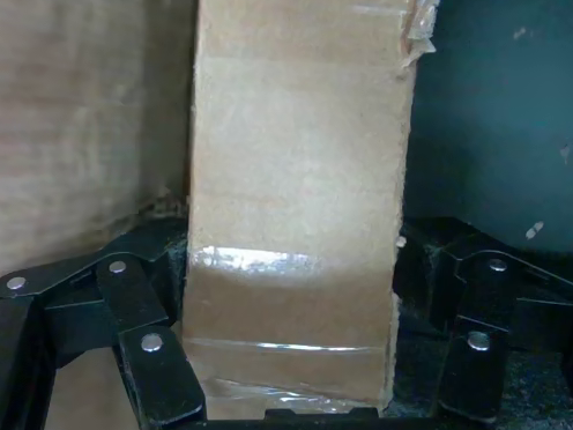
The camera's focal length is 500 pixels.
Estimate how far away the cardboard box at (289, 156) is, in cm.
12.8
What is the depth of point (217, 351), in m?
0.136
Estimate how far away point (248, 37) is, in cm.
12.7
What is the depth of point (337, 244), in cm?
13.2
